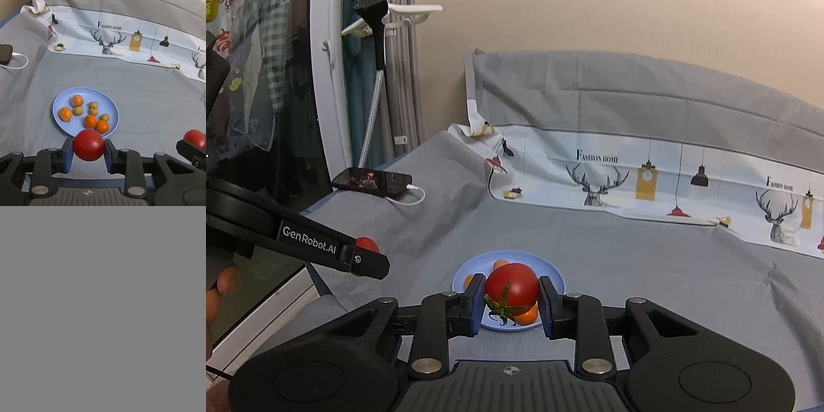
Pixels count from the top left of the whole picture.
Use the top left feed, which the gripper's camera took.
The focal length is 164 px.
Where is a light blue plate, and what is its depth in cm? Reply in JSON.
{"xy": [59, 108], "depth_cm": 47.8}
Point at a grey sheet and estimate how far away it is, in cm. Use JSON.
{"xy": [160, 105], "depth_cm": 59.1}
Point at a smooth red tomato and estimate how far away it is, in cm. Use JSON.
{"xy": [88, 145], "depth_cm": 13.0}
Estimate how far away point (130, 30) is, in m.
0.759
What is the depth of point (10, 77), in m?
0.370
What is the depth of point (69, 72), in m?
0.618
